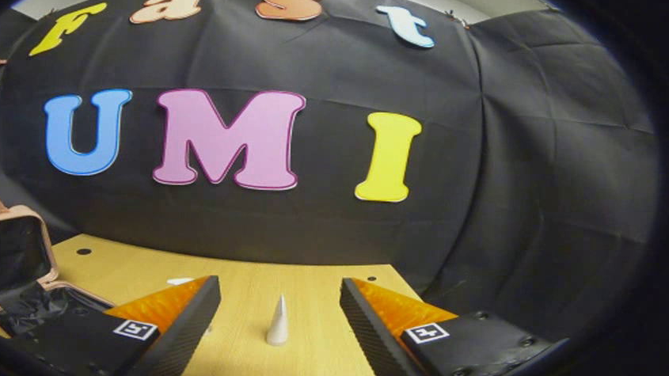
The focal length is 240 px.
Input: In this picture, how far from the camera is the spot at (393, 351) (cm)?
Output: 6.6 cm
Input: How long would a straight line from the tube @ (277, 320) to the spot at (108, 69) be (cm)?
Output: 84.4 cm
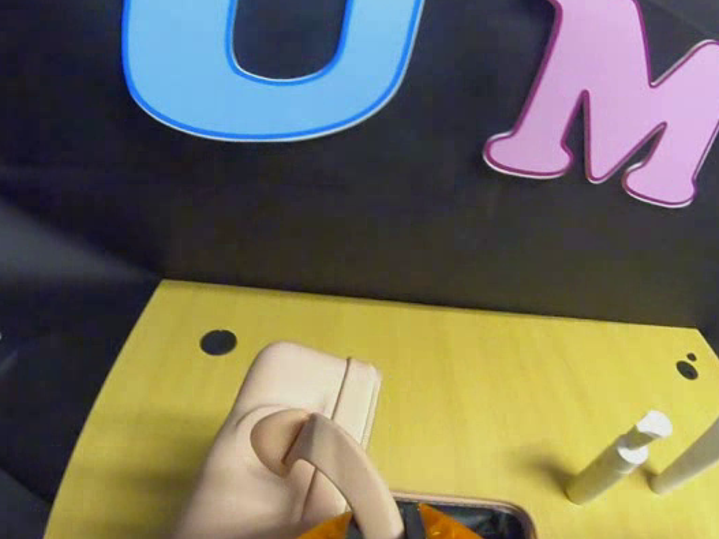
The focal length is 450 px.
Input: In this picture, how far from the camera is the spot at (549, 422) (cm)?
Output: 53.9 cm
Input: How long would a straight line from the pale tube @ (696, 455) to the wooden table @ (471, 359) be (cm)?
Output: 36.8 cm
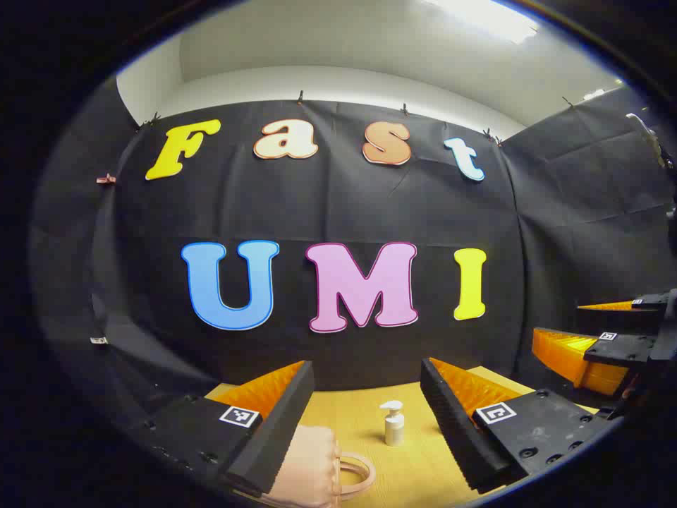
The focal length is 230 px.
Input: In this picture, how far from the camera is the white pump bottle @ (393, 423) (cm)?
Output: 35.5 cm
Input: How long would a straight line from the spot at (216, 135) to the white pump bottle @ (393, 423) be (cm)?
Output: 128.7 cm
